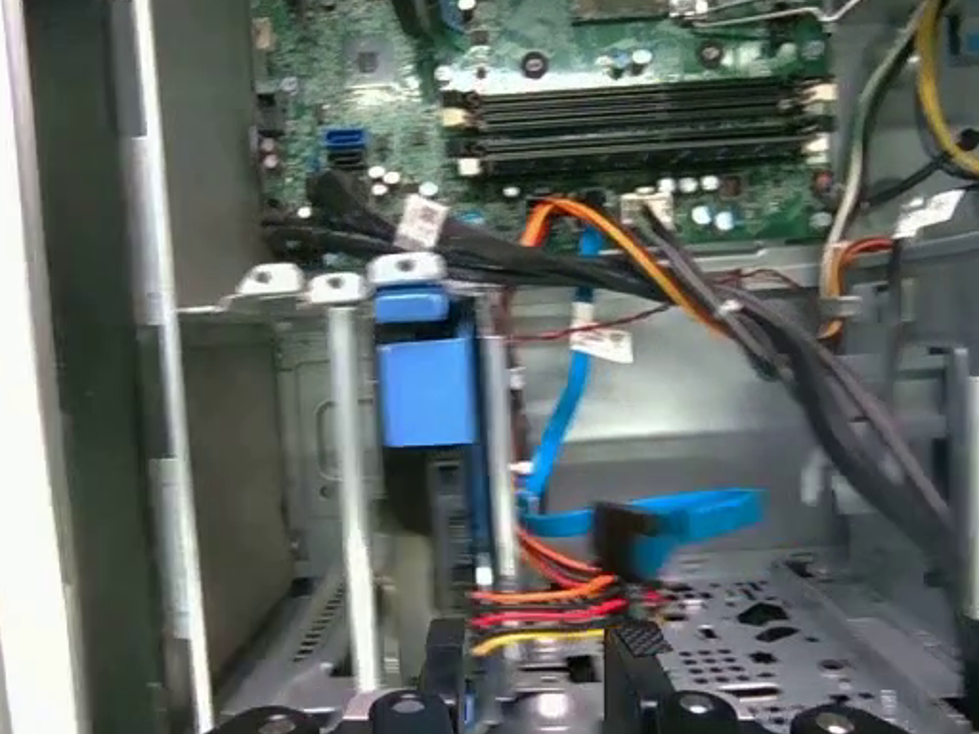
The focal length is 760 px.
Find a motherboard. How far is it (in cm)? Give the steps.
Pixel: (484, 56)
Opposite edges: (257, 69), (828, 69)
Apparent size = 828 - 257 = 571 px
True size ~ 24.5 cm
Depth = focal length * true size / apparent size = 760 * 24.5 / 571 = 32.6 cm
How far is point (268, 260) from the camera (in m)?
0.320
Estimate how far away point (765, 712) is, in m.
0.228
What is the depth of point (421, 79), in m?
0.325
